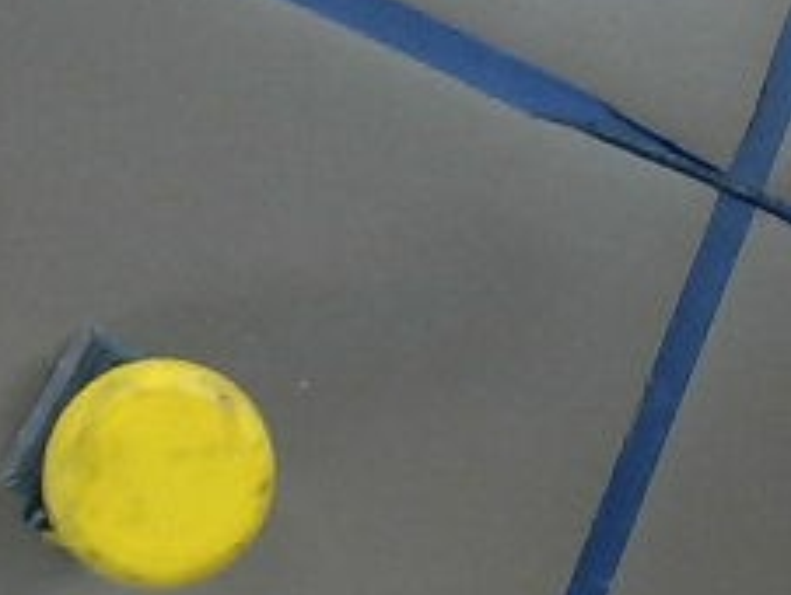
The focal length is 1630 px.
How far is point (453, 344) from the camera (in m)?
0.36
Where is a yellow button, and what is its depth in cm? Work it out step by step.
Location: (162, 453)
Edges: (43, 472), (274, 472)
Apparent size = 274 - 43 = 231 px
Real size: about 3.8 cm
Depth = focal length * real size / apparent size = 1630 * 3.8 / 231 = 26.8 cm
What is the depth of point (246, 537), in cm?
27.1
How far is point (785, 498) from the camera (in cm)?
38.6
